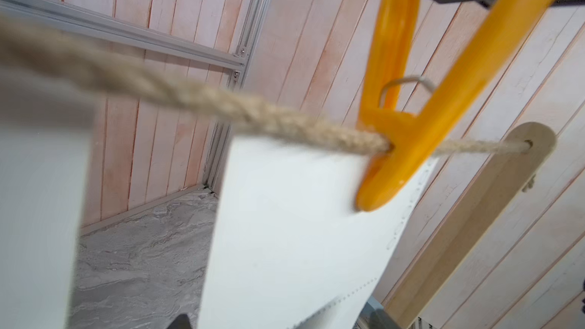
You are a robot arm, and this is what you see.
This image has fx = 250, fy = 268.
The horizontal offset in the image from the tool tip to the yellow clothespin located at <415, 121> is 33 millimeters right.
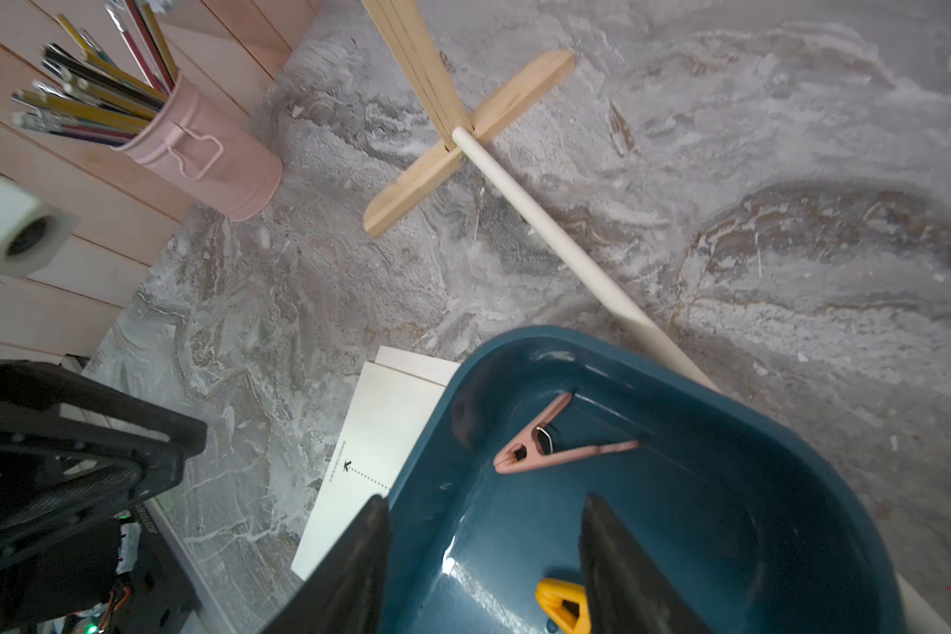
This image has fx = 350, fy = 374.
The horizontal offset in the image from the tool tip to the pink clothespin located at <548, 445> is 34 millimeters right.
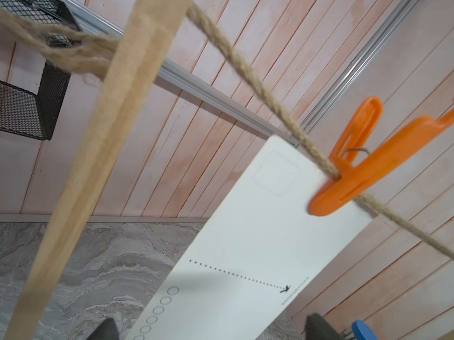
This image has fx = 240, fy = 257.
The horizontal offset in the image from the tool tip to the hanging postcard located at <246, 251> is 18 millimeters right.
